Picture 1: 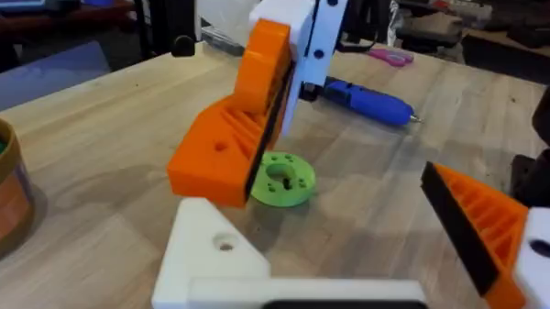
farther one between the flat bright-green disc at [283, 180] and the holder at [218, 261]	the flat bright-green disc
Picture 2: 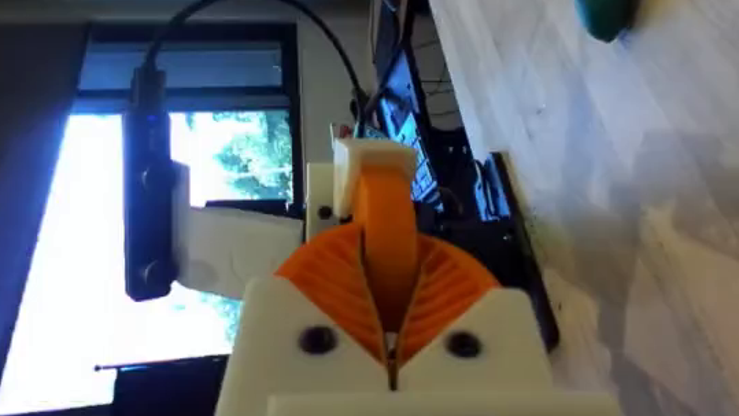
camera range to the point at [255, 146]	2999 mm
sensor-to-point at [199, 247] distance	337 mm
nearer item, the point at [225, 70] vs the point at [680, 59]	the point at [680, 59]
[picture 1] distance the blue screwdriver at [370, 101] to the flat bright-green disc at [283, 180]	256 mm
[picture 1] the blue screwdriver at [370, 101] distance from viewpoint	570 mm
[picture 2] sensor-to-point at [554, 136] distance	389 mm
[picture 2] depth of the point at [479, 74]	553 mm
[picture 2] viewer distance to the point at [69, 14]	3034 mm
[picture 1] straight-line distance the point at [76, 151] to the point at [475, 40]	1982 mm
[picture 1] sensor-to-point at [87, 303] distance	285 mm
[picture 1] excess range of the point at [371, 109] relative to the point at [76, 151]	123 mm
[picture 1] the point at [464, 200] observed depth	145 mm
